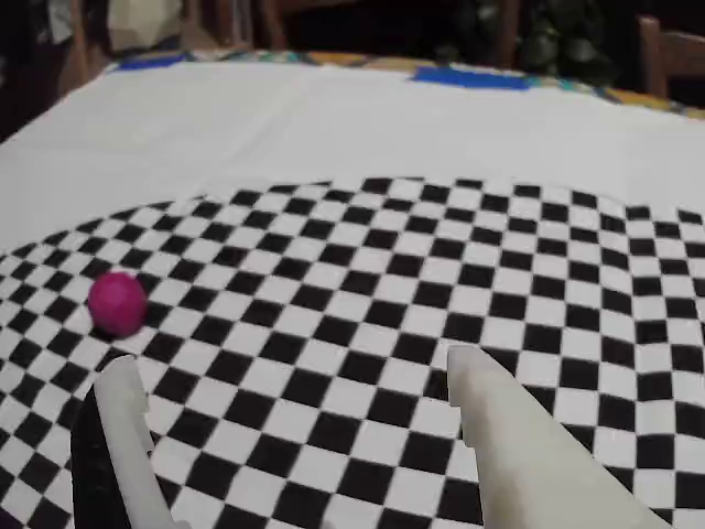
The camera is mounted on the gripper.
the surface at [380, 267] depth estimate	13 in
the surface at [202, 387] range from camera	10 in
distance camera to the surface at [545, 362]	11 in
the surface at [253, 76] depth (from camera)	23 in
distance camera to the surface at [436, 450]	9 in
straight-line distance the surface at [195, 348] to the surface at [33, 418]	4 in
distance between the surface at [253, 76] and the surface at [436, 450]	19 in
